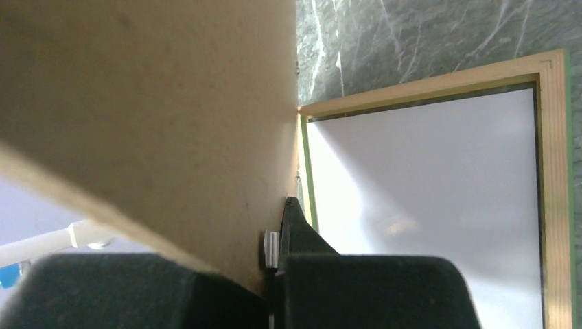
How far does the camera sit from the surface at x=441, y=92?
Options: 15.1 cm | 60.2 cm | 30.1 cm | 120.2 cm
30.1 cm
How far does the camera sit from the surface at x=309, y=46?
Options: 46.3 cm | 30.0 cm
46.3 cm
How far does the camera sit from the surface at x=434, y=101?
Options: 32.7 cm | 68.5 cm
32.7 cm
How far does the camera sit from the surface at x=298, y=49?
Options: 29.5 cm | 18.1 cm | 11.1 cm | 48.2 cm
48.2 cm
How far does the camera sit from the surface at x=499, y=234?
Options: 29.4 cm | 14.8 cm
29.4 cm
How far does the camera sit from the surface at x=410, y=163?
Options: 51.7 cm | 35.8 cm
35.8 cm
